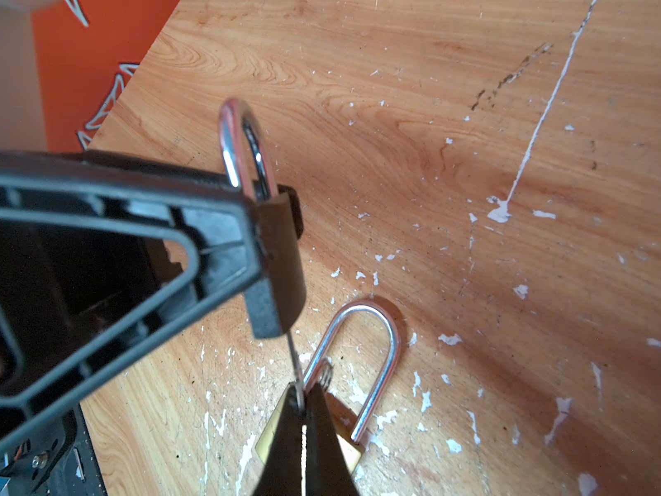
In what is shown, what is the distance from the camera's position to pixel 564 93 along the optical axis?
0.182 metres

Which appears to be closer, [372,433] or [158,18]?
[372,433]

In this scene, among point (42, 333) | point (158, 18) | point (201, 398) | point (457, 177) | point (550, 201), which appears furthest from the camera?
point (158, 18)

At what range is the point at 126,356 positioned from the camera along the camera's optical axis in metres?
0.057

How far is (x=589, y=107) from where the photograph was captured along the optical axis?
17.5 cm

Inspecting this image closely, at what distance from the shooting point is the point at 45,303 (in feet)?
0.206

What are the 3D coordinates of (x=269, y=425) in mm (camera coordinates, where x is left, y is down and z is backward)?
(40, 106, -178)

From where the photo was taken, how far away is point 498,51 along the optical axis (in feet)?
0.670

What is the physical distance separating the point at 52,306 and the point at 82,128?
57.8cm

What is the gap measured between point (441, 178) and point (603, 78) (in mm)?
100

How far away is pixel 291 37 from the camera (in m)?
0.297

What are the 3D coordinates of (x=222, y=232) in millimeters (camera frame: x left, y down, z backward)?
(21, -3, -52)

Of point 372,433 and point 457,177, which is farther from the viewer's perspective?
point 457,177

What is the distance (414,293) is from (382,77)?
0.559ft

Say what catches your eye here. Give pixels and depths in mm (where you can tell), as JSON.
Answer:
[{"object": "dark padlock", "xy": [280, 257]}, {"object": "thin key", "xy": [300, 392], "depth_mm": 88}, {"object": "long shackle", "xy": [372, 339], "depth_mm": 184}]

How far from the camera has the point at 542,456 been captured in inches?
5.66

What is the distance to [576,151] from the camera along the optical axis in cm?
17.2

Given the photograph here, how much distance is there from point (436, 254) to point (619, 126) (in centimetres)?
11.5
